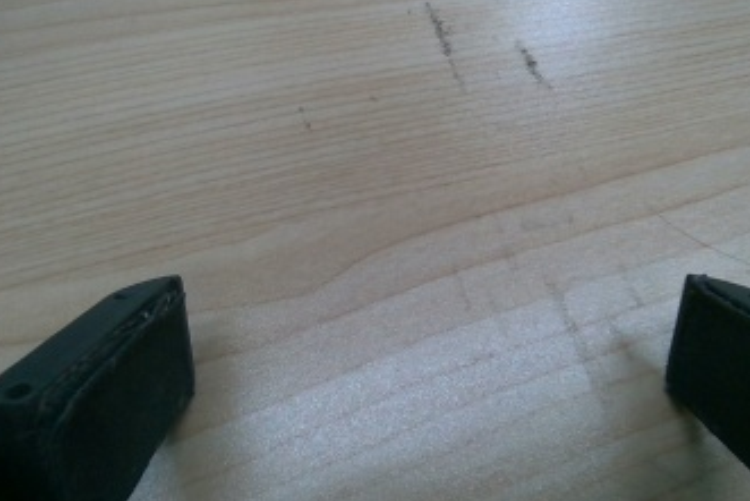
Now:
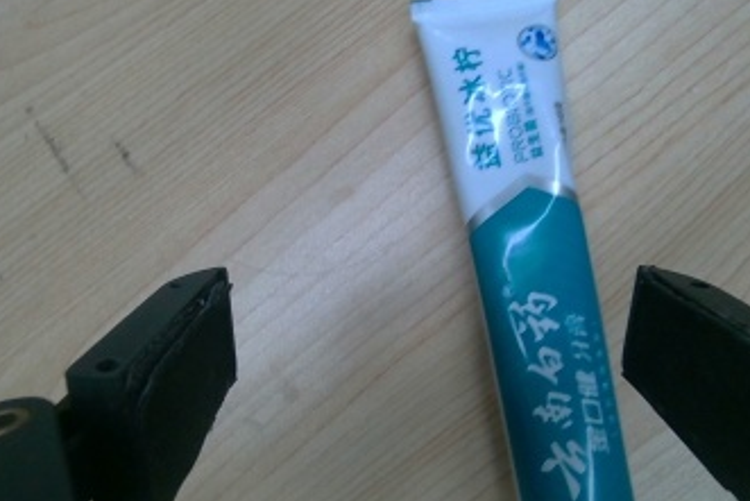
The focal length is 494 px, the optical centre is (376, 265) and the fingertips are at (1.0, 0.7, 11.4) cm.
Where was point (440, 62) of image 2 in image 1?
out of view
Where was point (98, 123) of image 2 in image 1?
[505, 26]
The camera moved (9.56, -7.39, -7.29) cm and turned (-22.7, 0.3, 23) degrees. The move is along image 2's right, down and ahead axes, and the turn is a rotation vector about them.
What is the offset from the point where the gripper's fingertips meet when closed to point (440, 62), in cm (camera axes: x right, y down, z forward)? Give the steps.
In image 1: out of view, so can't triangulate
Estimated depth ≈ 15.0 cm
Right of the camera = (x - centre x) × depth / focal length = (440 - 376) × 15.0 / 494 = 1.9 cm
Down from the camera = (y - centre y) × depth / focal length = (62 - 265) × 15.0 / 494 = -6.2 cm
From the fingertips = (right, down, depth) - fingertips = (1.9, -6.2, 15.0) - (1.0, 0.7, 11.4) = (0.9, -6.9, 3.6) cm
Between the fingers? no
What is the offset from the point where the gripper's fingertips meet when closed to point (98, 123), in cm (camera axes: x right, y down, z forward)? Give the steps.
In image 1: (505, 26)
Lens distortion: small
Corrected for the turn = (505, 26) rotated by (22.7, -0.3, -23) degrees = (359, -339)
Parallax in y = -339 - 123 = -462 px
Pixels from centre = -339 - 265 = -604 px
Depth = (focal length × move down - pixels from centre × move ahead) / parallax = (494 × (-7.39) - (-604) × (-7.29)) / (-462) = (-3650.66 - 4403.16) / (-462) = -8053.82 / (-462) = 17.4 cm
Right of the camera = (x - centre x) × depth / focal length = (98 - 376) × 17.4 / 494 = -9.8 cm
Down from the camera = (y - centre y) × depth / focal length = (123 - 265) × 17.4 / 494 = -5.0 cm
From the fingertips = (right, down, depth) - fingertips = (-9.8, -5.0, 17.4) - (1.0, 0.7, 11.4) = (-10.8, -5.7, 6.0) cm
Between the fingers? no
